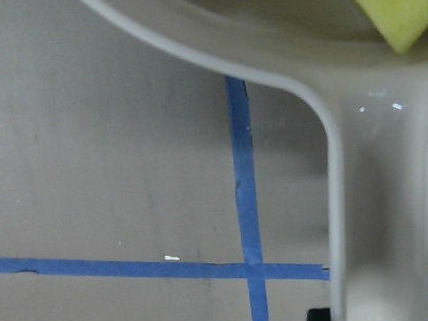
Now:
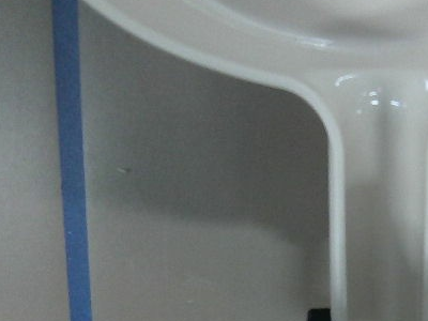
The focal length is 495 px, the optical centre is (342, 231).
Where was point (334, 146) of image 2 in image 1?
moved
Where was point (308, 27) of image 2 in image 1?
out of view
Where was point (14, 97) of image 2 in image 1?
out of view
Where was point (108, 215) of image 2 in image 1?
out of view
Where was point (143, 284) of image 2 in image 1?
out of view
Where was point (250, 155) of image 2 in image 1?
out of view
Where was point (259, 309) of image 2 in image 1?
out of view
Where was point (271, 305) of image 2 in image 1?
out of view
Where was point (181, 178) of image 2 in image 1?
out of view
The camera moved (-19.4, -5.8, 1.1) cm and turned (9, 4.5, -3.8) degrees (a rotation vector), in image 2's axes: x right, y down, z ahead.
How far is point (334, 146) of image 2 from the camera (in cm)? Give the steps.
In image 1: it moved, so can't triangulate
Depth by eye ≈ 14.4 cm
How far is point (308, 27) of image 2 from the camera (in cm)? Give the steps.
In image 1: out of view, so can't triangulate
Depth by eye ≈ 16.4 cm
